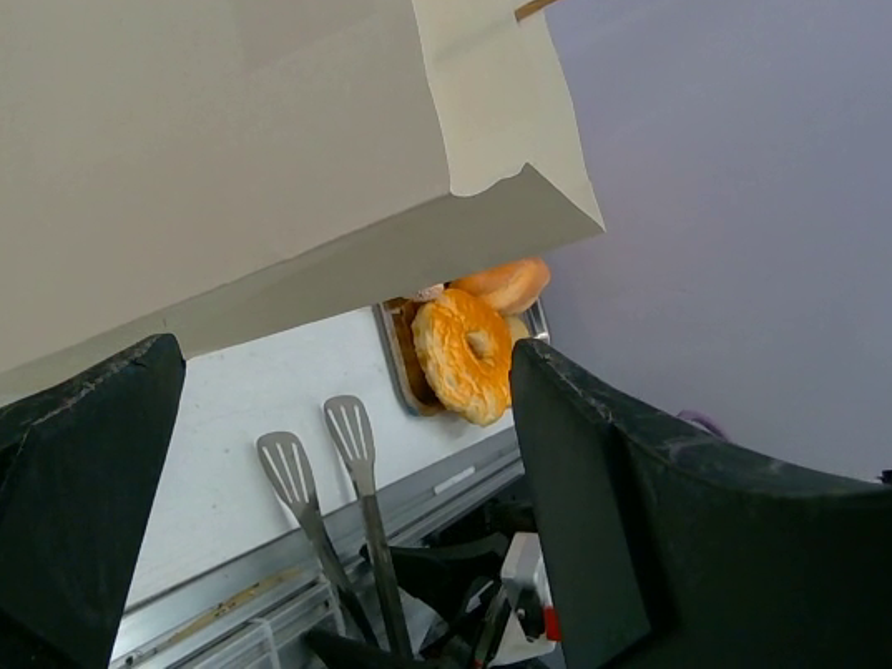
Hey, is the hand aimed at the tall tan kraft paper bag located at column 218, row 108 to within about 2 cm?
no

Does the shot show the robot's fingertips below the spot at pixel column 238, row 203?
yes

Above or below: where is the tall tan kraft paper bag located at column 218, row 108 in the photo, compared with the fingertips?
above

